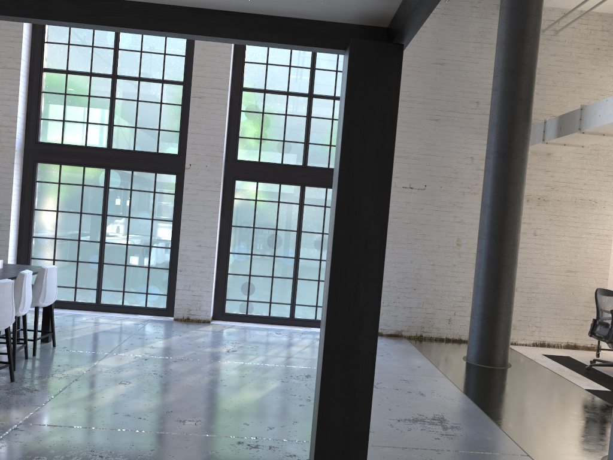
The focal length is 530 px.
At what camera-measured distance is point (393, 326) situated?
26.7 feet

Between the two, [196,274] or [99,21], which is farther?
[196,274]

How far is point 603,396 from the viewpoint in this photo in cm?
588

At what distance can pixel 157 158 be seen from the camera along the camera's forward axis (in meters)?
8.14

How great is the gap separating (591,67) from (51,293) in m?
8.19

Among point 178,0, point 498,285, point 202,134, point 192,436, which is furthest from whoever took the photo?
point 202,134

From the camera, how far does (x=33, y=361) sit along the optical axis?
5407 mm

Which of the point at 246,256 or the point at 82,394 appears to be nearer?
the point at 82,394

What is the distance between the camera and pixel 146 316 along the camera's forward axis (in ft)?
26.7

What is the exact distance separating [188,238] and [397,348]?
3444 millimetres

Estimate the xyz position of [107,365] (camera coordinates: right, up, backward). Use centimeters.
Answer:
(-206, -131, -550)

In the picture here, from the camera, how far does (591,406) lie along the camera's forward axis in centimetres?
548

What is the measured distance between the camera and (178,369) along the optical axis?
5558 mm

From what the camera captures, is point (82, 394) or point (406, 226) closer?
point (82, 394)

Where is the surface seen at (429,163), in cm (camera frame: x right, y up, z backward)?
(187, 114, -808)

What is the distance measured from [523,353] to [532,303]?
0.89 metres

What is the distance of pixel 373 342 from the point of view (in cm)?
157

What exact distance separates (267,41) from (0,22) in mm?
7853

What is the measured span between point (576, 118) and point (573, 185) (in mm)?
1993

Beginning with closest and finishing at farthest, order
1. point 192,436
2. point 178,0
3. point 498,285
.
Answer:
point 178,0 < point 192,436 < point 498,285

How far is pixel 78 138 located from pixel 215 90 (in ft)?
7.43

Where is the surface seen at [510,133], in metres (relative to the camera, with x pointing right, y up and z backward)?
(2.57, 1.32, -6.69)

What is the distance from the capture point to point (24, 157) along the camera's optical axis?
316 inches
